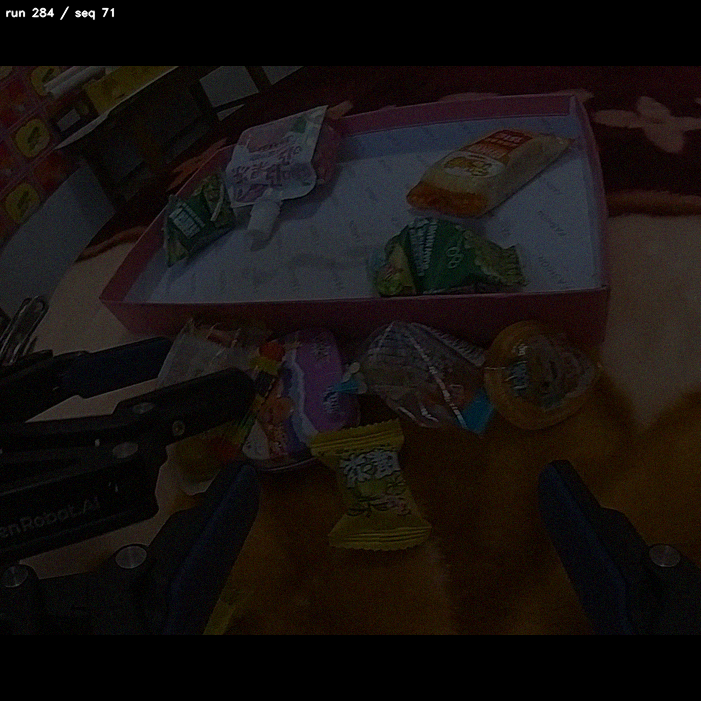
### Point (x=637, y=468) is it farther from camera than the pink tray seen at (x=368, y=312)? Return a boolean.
false

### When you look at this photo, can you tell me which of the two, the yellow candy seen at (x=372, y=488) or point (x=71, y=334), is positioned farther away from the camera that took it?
point (x=71, y=334)

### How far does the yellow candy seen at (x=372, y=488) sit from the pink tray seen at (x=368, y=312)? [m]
0.068 m

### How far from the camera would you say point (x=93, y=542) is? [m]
0.181 m

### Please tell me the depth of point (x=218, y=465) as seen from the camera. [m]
0.174 m

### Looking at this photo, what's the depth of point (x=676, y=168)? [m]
0.194 m

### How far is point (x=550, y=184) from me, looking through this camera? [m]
0.215 m

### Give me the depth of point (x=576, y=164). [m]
0.218 m

